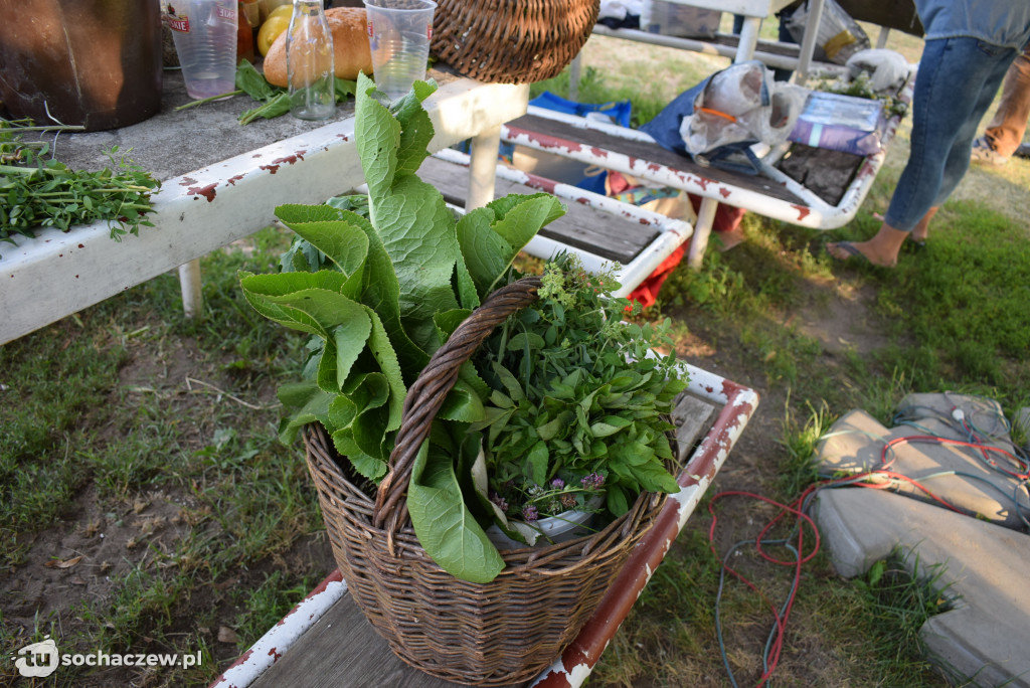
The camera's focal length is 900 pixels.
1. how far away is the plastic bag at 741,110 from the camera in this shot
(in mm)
Depth: 2284 mm.
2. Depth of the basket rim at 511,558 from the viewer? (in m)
I'd say 1.014 m.
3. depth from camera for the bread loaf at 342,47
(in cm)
Approximately 146.5 cm.
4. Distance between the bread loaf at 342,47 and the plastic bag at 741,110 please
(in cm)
119.3 cm
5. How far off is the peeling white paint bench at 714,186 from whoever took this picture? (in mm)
2216 mm from the camera.
